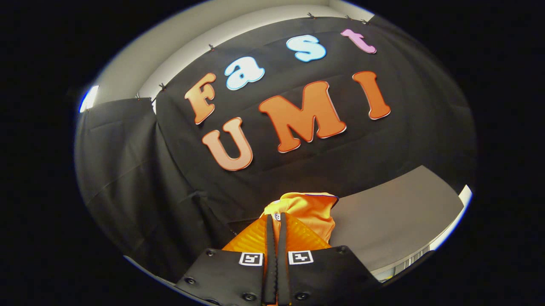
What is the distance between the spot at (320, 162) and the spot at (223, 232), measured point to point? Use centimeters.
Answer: 93.4 cm
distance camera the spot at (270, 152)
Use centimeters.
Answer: 72.8 cm
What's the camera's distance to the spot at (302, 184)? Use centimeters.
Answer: 76.0 cm
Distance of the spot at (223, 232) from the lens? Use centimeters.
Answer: 85.4 cm
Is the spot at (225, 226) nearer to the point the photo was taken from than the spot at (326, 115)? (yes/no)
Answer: no
